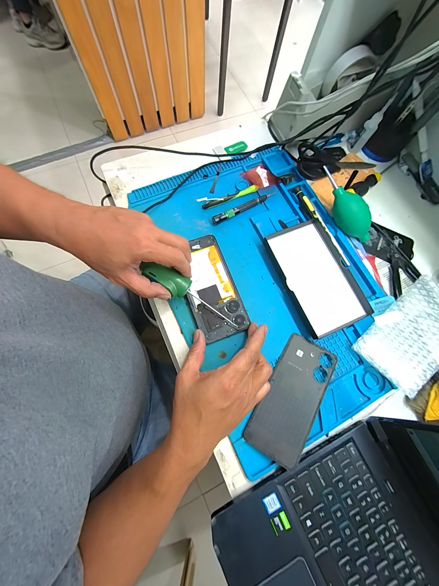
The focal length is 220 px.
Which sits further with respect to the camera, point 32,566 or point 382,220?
point 382,220

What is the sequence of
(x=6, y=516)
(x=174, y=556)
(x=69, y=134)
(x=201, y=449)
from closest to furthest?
(x=6, y=516) < (x=201, y=449) < (x=174, y=556) < (x=69, y=134)

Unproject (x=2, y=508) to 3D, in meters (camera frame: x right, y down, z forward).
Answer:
(-0.157, 0.155, 0.157)

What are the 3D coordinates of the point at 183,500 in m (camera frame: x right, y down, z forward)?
(-0.147, 0.846, 0.882)

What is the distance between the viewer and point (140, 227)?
243 millimetres

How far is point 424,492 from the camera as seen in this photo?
264mm

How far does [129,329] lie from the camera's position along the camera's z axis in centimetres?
37.5

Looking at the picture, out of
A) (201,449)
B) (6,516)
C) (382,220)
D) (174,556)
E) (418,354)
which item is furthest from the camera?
(174,556)

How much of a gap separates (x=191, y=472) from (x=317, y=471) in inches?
6.34

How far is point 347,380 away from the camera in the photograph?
1.060 feet

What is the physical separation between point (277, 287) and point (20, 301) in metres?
0.329

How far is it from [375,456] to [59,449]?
370 millimetres

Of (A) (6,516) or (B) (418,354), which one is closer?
(A) (6,516)

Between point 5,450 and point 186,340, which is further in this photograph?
point 186,340

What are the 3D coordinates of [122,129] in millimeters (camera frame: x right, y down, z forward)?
(-634, -1074, 1420)

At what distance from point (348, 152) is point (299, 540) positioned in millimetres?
634

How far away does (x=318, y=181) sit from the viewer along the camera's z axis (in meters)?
0.412

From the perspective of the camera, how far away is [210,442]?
24.9 cm

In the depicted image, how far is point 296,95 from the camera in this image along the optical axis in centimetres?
37.0

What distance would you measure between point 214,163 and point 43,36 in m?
2.498

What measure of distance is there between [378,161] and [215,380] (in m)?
0.538

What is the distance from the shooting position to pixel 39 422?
0.632 ft

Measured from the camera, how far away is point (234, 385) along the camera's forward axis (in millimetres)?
248
